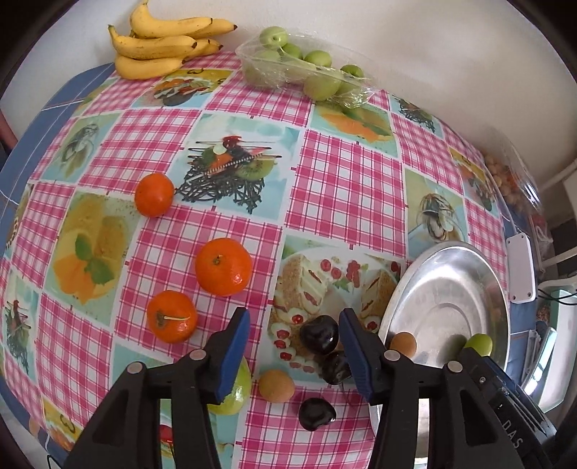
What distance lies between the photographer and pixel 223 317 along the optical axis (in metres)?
0.157

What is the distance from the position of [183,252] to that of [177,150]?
0.365 feet

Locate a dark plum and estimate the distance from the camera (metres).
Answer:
(319, 333), 0.146 metres

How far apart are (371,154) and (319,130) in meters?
0.066

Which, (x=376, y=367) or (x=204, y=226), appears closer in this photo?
(x=376, y=367)

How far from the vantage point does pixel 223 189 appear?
18.5 cm

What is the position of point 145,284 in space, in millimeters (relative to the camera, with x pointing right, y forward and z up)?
(-119, 150, -25)

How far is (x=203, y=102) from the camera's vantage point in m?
0.209

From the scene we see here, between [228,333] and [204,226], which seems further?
[204,226]

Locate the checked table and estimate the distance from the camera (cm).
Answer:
[346,188], 20.7 cm

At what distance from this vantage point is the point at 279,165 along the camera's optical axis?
7.92 inches

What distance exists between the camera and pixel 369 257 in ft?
0.629

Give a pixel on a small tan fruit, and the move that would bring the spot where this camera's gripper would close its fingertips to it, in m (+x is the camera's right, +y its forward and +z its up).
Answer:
[275,385], offset (-0.011, 0.001, -0.055)

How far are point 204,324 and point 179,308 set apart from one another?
0.107ft

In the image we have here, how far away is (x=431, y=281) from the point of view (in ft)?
0.646

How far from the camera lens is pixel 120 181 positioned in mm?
167

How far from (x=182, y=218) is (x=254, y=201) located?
65mm

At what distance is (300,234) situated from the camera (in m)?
0.185

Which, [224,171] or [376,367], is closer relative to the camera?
[376,367]

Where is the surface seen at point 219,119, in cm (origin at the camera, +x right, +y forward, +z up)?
(-8.1, 20.5, 15.0)
